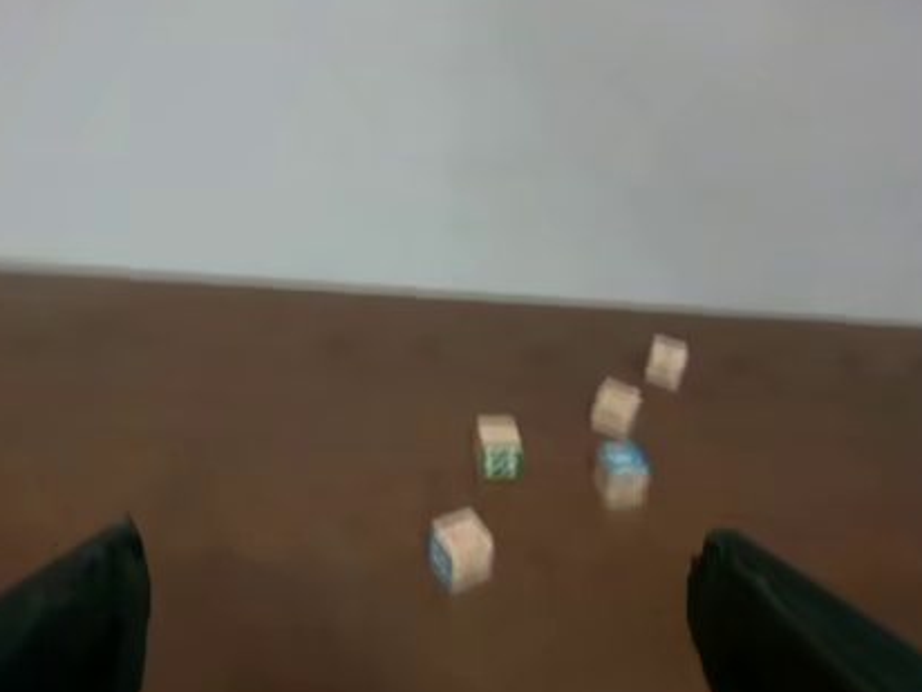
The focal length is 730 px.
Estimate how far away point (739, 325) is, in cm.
77.2
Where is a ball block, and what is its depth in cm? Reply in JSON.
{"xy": [618, 395], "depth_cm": 60.2}
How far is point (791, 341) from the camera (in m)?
0.754
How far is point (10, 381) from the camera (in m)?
0.598
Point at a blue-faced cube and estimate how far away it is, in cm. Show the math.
Location: (497, 437)
Opposite edges: (500, 415), (500, 478)
Apparent size = 478 - 415 = 63 px
Real size ≈ 4.7 cm
Depth = focal length × real size / apparent size = 730 × 4.7 / 63 = 54.5 cm
